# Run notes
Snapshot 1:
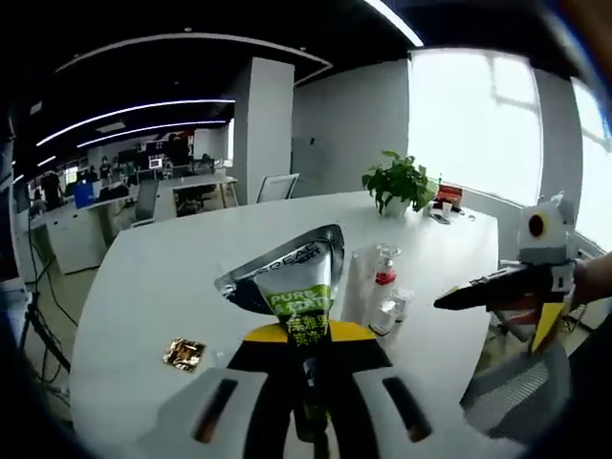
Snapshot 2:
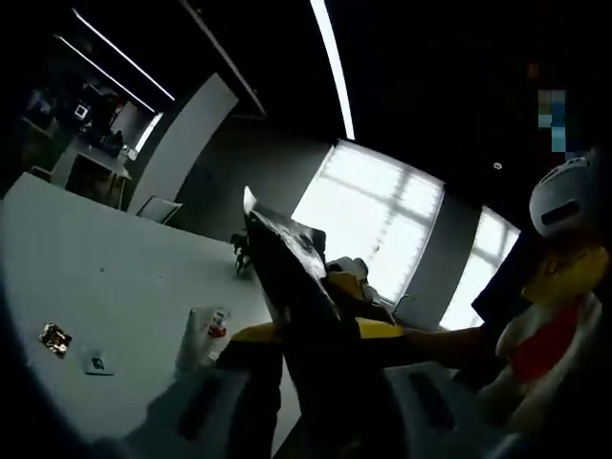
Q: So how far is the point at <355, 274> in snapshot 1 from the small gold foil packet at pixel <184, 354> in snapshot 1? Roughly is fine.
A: 12 in
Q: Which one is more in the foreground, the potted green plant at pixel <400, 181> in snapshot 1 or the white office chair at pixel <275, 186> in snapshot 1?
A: the potted green plant
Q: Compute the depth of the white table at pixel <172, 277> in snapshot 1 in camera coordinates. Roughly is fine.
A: 17 in
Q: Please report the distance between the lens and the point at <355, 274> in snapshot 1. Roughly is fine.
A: 9 in
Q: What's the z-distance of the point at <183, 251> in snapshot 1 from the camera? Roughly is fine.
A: 23 in
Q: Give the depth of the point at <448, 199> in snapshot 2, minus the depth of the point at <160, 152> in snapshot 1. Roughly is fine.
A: -53 in
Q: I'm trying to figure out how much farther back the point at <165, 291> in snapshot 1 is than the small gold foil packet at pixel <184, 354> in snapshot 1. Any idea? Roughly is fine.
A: 6 in
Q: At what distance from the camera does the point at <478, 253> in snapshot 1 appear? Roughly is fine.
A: 24 in
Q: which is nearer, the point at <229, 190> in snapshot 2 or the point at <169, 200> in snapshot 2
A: the point at <169, 200> in snapshot 2
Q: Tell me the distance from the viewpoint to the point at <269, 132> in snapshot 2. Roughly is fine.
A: 126 in
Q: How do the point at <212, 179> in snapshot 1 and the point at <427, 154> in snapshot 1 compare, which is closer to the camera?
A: the point at <427, 154> in snapshot 1
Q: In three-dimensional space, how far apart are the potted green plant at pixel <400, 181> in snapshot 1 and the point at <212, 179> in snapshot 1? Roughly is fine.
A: 93 in
